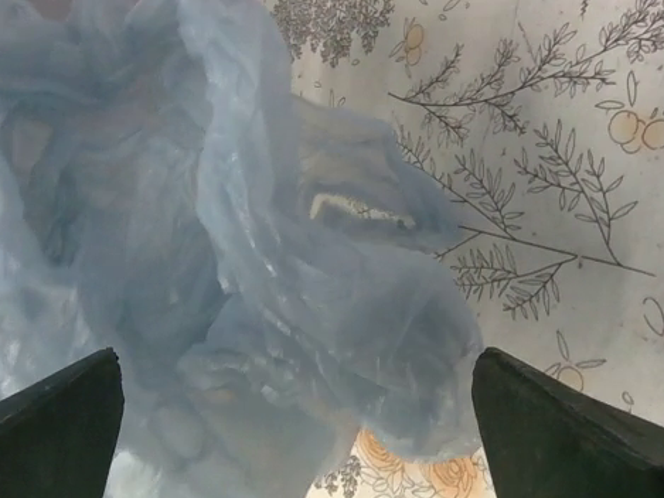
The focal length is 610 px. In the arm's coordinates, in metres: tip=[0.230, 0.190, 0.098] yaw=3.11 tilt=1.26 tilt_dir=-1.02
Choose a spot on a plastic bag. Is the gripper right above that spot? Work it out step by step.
Plastic bag: pixel (119, 221)
Going straight down, the gripper lands at: (310, 358)
Error right in the image ≈ -0.050 m
Error up in the image ≈ 0.037 m
Image right, in the arm's axes = (cos(yaw), sin(yaw)) = (cos(3.11), sin(3.11)) = (-1.000, 0.032)
Image up, in the arm's axes = (-sin(yaw), cos(yaw)) = (-0.032, -1.000)
Move = error right × image right + error up × image up = -0.050 × (-1.000, 0.032) + 0.037 × (-0.032, -1.000) = (0.049, -0.039) m
New position = tip + move = (0.230, 0.190) + (0.049, -0.039) = (0.279, 0.151) m
Distance to move = √(0.049² + (-0.039)²) = 0.063 m
Lined up (within 0.02 m)? 0.063 ≥ 0.02, so no
